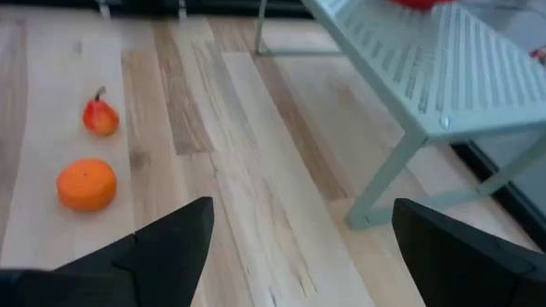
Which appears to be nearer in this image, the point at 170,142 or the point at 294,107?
the point at 170,142

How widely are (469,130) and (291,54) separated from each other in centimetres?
32.2

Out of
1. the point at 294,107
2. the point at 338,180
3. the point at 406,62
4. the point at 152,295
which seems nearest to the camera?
the point at 152,295

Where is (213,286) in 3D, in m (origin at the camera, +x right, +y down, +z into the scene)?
(-0.046, 0.102, 0.227)

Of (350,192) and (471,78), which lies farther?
(350,192)

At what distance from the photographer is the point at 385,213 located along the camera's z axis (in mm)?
308

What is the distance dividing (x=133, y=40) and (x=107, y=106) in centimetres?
16.0

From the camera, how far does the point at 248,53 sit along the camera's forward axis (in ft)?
1.466

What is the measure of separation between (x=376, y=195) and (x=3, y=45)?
17.07 inches

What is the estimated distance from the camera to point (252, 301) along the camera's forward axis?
0.743ft

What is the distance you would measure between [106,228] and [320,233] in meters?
0.182

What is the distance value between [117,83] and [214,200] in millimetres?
189

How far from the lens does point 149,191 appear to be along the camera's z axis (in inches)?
10.53

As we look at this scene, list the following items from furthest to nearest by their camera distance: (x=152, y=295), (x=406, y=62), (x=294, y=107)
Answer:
(x=294, y=107) → (x=406, y=62) → (x=152, y=295)

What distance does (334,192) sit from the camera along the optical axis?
0.313m

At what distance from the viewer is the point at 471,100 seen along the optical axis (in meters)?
0.223

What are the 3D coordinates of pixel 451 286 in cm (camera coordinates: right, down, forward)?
(4.6, 3.4, 7.5)

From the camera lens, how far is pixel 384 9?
30.8 centimetres

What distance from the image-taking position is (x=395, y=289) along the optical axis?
25.7 centimetres

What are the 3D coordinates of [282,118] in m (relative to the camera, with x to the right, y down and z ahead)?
(0.012, -0.043, 0.370)

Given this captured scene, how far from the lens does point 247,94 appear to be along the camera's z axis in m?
0.384

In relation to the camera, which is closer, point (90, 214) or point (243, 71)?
point (90, 214)

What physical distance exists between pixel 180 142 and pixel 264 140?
3.55 inches
